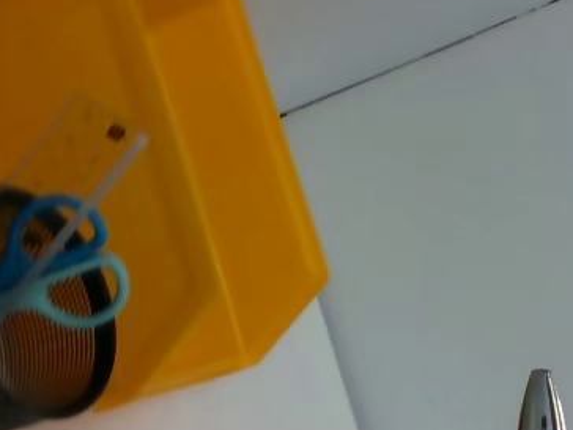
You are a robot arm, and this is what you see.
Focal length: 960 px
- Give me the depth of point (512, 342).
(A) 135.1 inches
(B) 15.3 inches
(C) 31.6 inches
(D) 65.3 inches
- C
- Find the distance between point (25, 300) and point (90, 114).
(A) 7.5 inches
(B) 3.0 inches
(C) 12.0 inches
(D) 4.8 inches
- B
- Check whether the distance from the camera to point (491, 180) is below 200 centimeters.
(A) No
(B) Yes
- B
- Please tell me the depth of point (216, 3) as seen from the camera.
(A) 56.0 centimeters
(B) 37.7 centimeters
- A
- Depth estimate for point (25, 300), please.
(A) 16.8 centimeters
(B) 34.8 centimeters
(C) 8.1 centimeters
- B
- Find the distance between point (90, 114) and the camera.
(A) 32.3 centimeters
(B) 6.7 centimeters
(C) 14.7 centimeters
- A
